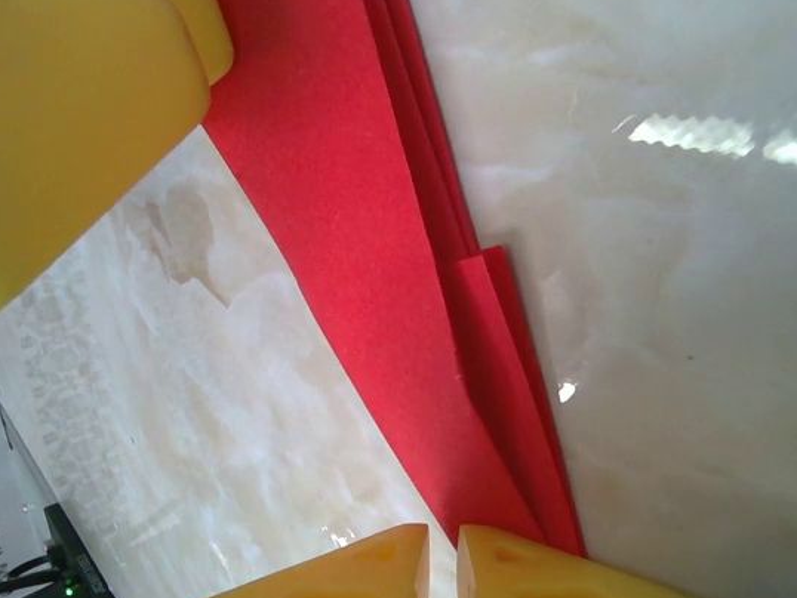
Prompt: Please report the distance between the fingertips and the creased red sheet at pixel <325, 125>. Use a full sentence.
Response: From the end effector fingertips to the creased red sheet at pixel <325, 125> it is 6.8 centimetres.

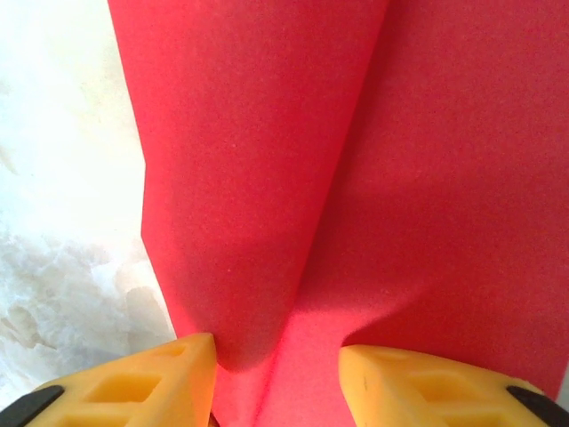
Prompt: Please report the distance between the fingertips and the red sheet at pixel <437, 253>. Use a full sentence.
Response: From the end effector fingertips to the red sheet at pixel <437, 253> it is 5.0 centimetres.

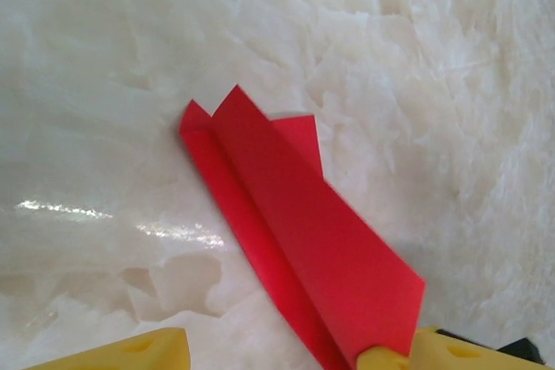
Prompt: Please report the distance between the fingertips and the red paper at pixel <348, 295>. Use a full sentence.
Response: From the end effector fingertips to the red paper at pixel <348, 295> it is 6.0 centimetres.

